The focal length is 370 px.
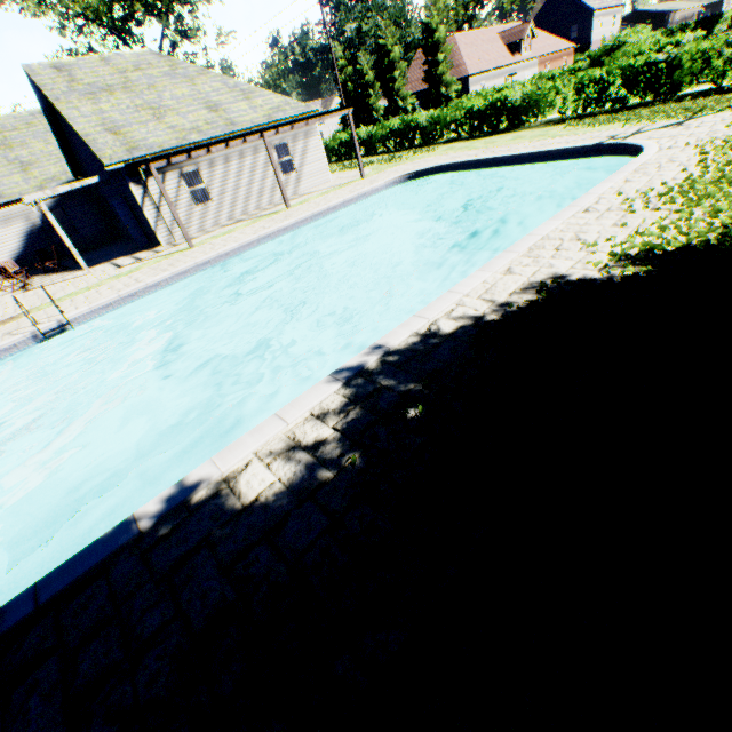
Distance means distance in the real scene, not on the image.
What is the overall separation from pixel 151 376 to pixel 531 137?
60.7 ft

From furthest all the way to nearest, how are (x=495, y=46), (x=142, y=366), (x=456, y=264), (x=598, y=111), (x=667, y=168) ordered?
(x=495, y=46) → (x=598, y=111) → (x=456, y=264) → (x=142, y=366) → (x=667, y=168)

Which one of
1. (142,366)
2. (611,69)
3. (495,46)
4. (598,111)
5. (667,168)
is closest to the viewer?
(667,168)

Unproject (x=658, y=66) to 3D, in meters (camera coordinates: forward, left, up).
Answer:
(16.09, -12.85, 13.15)

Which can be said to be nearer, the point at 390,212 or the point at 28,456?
the point at 28,456

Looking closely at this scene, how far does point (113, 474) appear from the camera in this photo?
24.9 ft

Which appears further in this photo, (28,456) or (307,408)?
(28,456)

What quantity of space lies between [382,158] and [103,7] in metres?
32.6

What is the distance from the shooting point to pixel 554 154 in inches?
523

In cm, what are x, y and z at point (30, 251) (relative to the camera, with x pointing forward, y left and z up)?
(2111, 1936, 663)

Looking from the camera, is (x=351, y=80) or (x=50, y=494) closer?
(x=50, y=494)

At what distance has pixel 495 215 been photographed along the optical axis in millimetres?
16125

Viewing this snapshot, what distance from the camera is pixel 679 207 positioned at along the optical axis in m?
6.44

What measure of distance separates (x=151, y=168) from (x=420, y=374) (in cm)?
1401

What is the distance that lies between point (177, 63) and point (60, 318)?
16.0 m

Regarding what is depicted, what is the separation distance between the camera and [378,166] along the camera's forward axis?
72.0ft

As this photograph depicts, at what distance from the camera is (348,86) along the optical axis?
48.5 meters

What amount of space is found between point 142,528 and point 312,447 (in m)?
1.70

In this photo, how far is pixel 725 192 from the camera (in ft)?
20.9

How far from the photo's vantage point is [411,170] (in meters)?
17.0

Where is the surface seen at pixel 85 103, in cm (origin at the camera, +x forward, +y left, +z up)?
(1568, 1203, 1125)

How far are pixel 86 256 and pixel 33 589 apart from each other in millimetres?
22872

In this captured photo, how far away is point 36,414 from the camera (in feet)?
28.9
